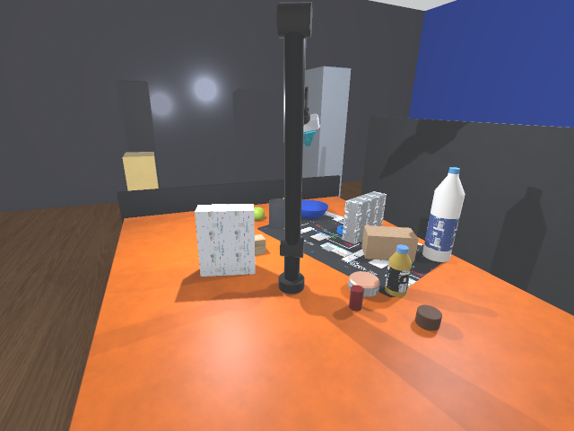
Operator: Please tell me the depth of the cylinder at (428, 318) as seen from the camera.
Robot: Looks like 68.6 centimetres.
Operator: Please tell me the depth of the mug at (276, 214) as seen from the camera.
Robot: Looks like 123.0 centimetres.
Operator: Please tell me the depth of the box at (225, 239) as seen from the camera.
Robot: Looks like 86.0 centimetres.
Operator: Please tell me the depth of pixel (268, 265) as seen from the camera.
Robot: Looks like 96.5 centimetres.
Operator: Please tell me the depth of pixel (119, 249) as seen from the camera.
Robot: Looks like 105.0 centimetres.
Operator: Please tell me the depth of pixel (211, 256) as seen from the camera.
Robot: Looks like 87.3 centimetres.
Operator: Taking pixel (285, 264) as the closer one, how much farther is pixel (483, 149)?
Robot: Looks like 29.5 centimetres.
